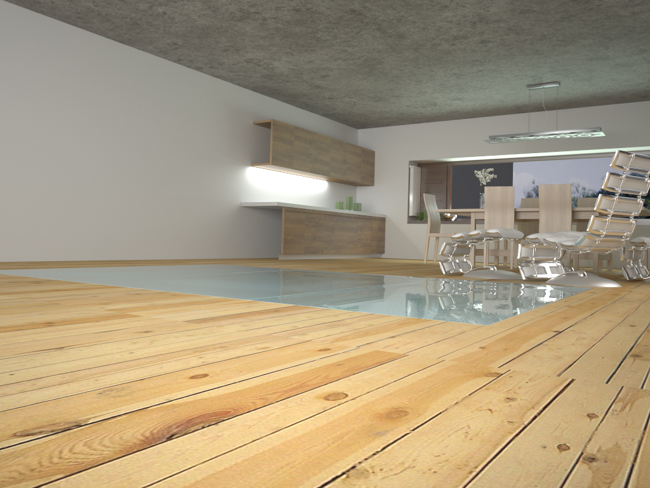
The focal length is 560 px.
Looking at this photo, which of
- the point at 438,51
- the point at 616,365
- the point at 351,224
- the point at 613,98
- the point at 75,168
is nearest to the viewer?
the point at 616,365

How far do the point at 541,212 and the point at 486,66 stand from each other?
1879 mm

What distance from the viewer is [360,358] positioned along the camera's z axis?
1.34m

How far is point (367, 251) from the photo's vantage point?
991 cm

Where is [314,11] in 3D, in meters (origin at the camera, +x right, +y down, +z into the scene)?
(-0.10, -2.04, 5.34)

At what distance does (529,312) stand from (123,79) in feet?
18.0

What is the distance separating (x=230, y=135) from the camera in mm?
7873

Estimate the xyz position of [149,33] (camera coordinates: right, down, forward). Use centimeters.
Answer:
(-188, -207, 603)

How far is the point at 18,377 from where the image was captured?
1.08 m

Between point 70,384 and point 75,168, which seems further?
point 75,168

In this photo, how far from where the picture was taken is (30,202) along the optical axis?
551cm

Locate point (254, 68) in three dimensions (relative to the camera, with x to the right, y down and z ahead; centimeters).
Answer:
(-90, -202, 715)

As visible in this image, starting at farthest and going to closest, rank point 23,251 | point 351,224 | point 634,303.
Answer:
point 351,224 > point 23,251 > point 634,303

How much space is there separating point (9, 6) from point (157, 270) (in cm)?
300

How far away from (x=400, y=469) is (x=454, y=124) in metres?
9.58

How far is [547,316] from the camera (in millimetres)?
2282

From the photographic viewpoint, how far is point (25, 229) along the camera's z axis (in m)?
5.47

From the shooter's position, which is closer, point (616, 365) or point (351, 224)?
point (616, 365)

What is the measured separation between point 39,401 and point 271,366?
1.53ft

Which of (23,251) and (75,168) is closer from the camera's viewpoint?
(23,251)

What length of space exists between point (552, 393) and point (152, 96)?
6.46m

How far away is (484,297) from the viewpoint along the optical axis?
9.87 feet

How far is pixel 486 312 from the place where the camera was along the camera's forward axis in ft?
7.71
